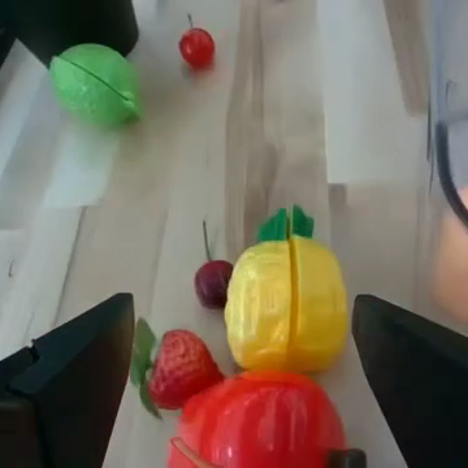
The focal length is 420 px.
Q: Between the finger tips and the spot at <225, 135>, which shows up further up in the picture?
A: the spot at <225, 135>
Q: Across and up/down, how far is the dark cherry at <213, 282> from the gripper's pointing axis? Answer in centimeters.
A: 0.7 cm to the left, then 2.8 cm down
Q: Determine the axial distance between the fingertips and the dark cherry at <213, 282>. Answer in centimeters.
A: ~7.5 cm
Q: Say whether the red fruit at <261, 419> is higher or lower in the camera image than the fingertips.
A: lower
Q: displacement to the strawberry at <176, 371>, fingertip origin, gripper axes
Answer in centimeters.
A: 2.2 cm to the left, then 5.0 cm down, then 4.0 cm forward
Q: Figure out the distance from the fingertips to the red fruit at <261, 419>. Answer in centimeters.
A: ~4.1 cm
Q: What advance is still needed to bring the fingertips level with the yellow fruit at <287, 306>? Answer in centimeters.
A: ~3.7 cm
